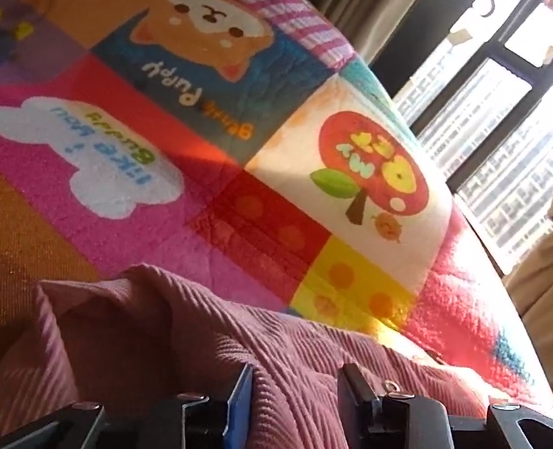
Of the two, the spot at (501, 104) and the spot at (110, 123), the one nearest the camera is the spot at (110, 123).
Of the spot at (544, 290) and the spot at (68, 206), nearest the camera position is the spot at (68, 206).
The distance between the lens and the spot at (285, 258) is 39.2 cm.
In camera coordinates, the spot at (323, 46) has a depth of 57.0 cm.
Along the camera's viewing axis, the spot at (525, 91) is 261.1 cm out.
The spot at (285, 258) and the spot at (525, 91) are 283.1 cm apart.
